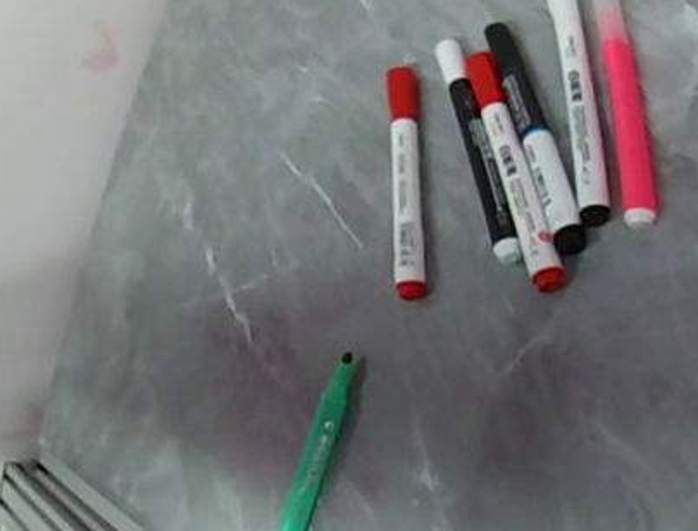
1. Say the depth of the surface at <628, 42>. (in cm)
33.8 cm
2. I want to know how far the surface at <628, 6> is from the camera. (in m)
0.349 m
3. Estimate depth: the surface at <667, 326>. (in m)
0.297 m
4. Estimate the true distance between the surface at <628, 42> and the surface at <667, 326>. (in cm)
14.5 cm
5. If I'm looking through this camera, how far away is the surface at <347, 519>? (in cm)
38.6 cm
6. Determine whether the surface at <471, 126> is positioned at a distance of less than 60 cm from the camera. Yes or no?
yes
